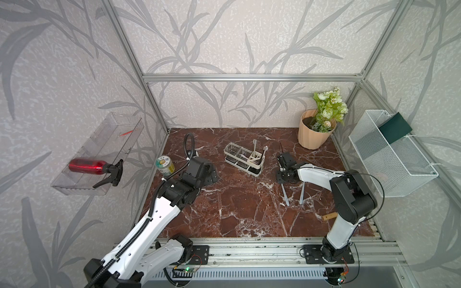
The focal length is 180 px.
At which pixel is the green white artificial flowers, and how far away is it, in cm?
(331, 110), 93.4 cm
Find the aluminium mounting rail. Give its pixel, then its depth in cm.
(283, 252), 76.5 cm
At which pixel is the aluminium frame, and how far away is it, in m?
(366, 89), 0.948 m
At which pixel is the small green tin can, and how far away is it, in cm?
(164, 164), 95.1 cm
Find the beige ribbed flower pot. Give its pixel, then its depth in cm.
(309, 138), 102.5 cm
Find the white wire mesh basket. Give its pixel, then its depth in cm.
(397, 171), 62.8 cm
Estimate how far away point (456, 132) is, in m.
0.565
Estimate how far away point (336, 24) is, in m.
0.796
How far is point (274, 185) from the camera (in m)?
0.960
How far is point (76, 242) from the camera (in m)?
0.608
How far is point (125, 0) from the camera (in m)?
0.719
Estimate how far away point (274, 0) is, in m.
0.727
